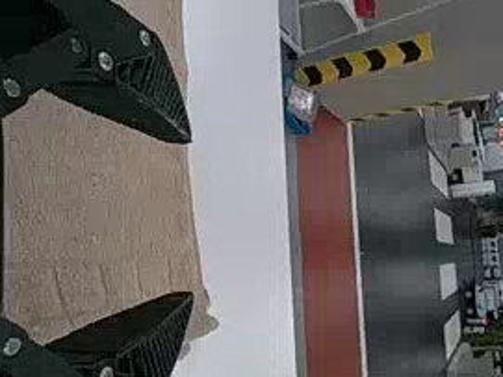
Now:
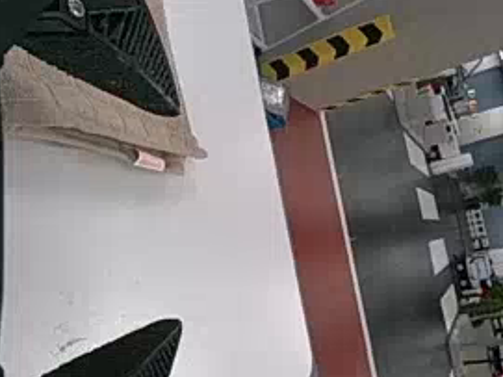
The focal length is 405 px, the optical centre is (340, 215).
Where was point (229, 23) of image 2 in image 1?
[256, 28]
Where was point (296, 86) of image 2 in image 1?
[326, 94]
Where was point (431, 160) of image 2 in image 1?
[453, 183]
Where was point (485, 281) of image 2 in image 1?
[492, 312]
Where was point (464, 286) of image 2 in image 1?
[470, 315]
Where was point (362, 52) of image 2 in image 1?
[398, 69]
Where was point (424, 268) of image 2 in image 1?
[431, 291]
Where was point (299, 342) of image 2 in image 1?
out of view
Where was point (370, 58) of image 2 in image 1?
[405, 75]
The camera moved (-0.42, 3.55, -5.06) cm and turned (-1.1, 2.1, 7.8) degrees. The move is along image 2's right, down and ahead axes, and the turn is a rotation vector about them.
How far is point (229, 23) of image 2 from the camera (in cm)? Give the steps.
In image 1: (256, 28)
Lens distortion: small
Without the rotation = (256, 28) rotated by (1.1, -2.1, -7.8) degrees = (214, 31)
Parallax in x = 214 − 229 = -15 px
Pixels from centre = 214 − 340 = -126 px
Depth = (focal length × move right − pixels from centre × move ahead) / parallax = (405 × (-0.42) − (-126) × (-5.06)) / (-15) = (-170.1 − 637.56) / (-15) = -807.66 / (-15) = 53.8 cm
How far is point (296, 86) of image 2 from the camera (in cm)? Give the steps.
In image 1: (326, 94)
Lens distortion: small
Without the rotation = (326, 94) rotated by (1.1, -2.1, -7.8) degrees = (294, 89)
Parallax in y = 89 − 86 = 3 px, too small to triangulate
Estimated depth ≈ 252.6 cm
